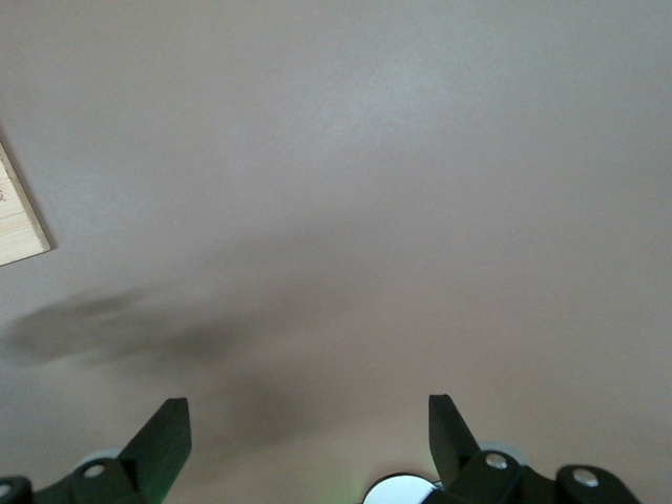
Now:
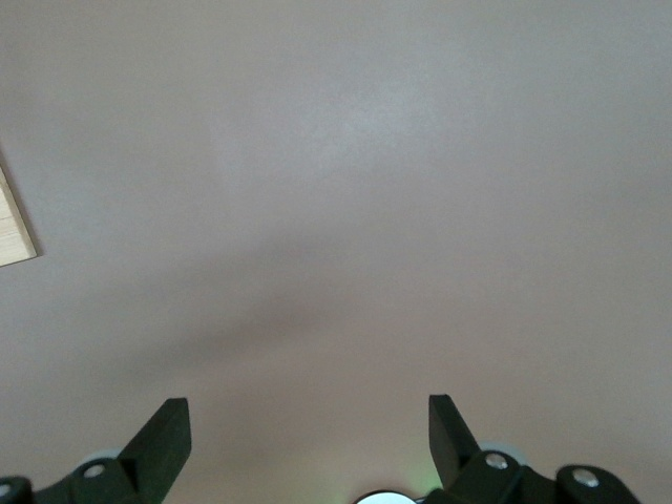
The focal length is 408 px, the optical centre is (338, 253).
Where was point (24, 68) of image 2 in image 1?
[26, 62]
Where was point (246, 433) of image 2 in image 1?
[262, 417]
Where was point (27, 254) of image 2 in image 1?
[42, 248]
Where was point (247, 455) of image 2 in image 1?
[264, 439]
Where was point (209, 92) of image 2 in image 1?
[209, 77]
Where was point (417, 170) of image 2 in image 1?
[427, 148]
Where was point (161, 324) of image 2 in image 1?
[174, 313]
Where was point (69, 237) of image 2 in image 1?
[81, 230]
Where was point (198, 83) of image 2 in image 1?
[198, 67]
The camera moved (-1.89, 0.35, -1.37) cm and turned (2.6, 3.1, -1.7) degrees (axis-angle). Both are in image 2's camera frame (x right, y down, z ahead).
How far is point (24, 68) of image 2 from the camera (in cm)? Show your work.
Same point in image 1: (26, 62)
Lens distortion: small
Corrected for the turn = (26, 62) rotated by (-2.6, -3.1, 1.7) degrees = (2, 67)
Shift in x = 2 - 24 = -22 px
Pixels from centre = 2 - 338 = -336 px
Depth = (focal length * move right - pixels from centre * move ahead) / shift = (408 * (-1.89) - (-336) * (-1.37)) / (-22) = (-771.12 - 460.32) / (-22) = -1231.44 / (-22) = 56.0 cm
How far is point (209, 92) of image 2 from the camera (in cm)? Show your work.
Same point in image 1: (209, 77)
Lens distortion: small
Corrected for the turn = (209, 77) rotated by (-2.6, -3.1, 1.7) degrees = (192, 92)
Shift in x = 192 - 209 = -17 px
Pixels from centre = 192 - 338 = -146 px
Depth = (focal length * move right - pixels from centre * move ahead) / shift = (408 * (-1.89) - (-146) * (-1.37)) / (-17) = (-771.12 - 200.02) / (-17) = -971.14 / (-17) = 57.1 cm
